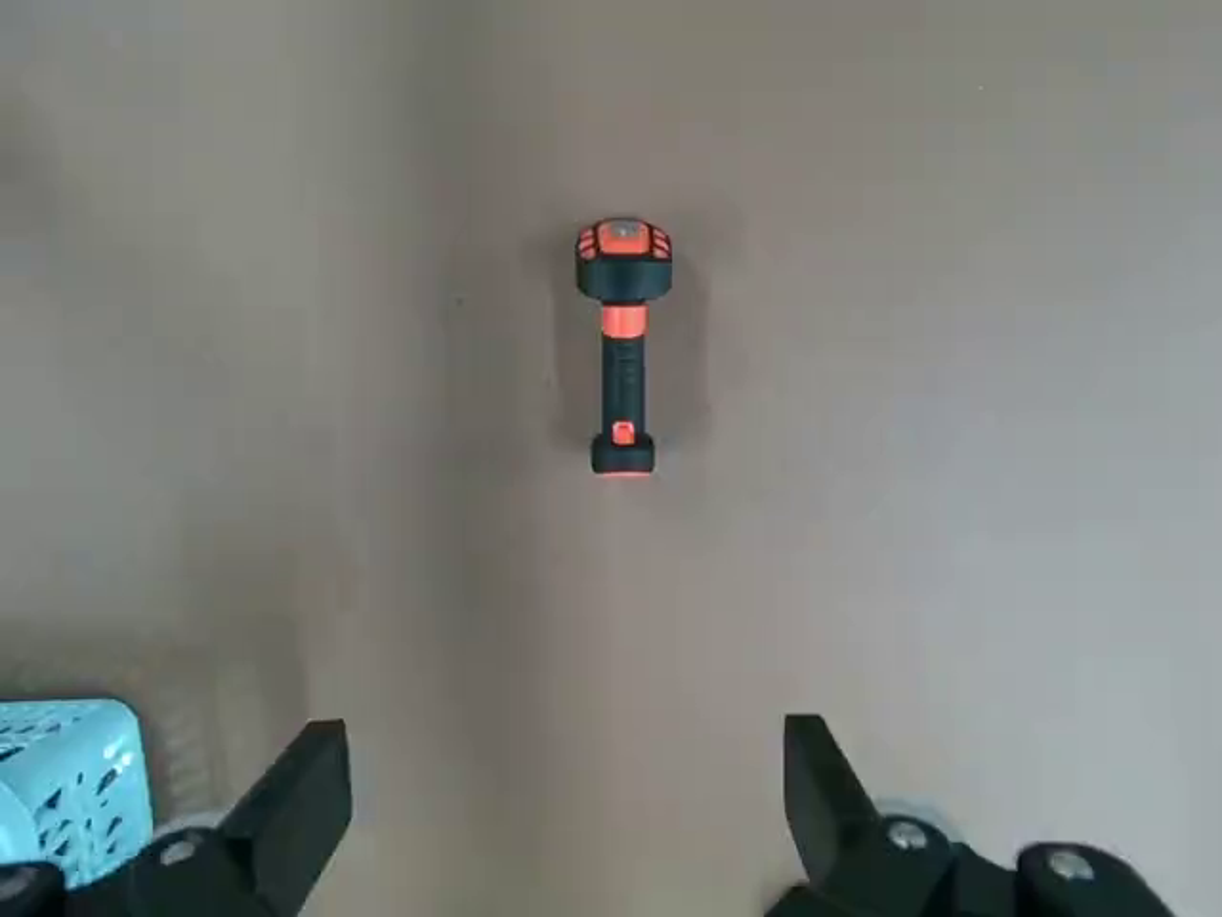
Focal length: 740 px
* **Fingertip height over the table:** 45.8 cm
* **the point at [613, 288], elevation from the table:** 8.1 cm
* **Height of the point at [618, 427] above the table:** 6.0 cm
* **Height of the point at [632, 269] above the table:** 8.2 cm
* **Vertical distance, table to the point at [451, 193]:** 0.0 cm
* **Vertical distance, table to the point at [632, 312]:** 7.1 cm
